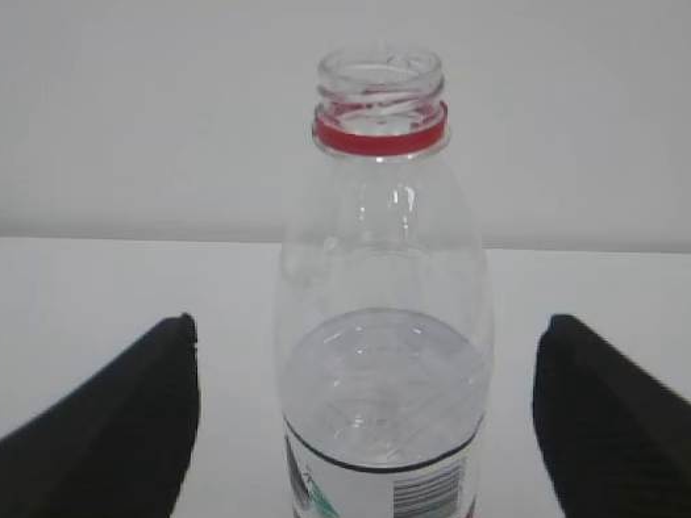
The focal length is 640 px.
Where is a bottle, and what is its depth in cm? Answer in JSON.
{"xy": [361, 385], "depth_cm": 16.5}
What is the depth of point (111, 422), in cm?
8.1
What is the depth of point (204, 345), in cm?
38.6
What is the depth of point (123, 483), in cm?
8.3
